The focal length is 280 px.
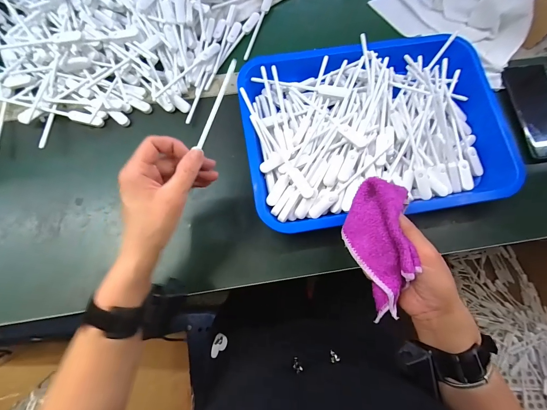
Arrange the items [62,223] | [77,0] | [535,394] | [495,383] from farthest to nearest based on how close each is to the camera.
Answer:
[535,394], [77,0], [62,223], [495,383]

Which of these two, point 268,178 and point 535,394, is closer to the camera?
point 268,178

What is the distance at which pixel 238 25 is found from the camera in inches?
18.89

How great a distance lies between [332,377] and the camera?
40.5 centimetres

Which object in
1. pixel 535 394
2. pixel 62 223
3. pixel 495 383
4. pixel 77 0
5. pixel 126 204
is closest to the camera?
pixel 126 204

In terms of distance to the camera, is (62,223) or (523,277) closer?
(62,223)

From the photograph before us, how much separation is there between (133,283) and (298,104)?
1.058 feet

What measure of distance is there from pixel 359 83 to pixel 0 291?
59.2 cm

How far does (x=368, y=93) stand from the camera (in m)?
0.402

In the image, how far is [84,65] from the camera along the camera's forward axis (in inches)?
16.76

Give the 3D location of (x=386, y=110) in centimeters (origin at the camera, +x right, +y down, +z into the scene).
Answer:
(15.9, -13.3, 38.9)

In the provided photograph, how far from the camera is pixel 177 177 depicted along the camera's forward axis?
0.282 meters

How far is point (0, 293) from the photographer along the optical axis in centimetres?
38.2

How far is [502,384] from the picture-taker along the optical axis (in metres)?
0.306

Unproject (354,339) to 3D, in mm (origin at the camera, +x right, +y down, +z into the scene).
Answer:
(123, 204, 421)

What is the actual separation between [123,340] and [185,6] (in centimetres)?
48.9

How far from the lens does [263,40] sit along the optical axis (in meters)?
0.528

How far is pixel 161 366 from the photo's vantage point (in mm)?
631

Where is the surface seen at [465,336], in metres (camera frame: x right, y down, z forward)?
(0.202, 0.139, 0.292)

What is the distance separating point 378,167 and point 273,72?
0.677ft

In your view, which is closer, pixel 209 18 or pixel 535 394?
pixel 209 18

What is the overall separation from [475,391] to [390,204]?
0.779ft

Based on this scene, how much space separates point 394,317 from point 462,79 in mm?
377
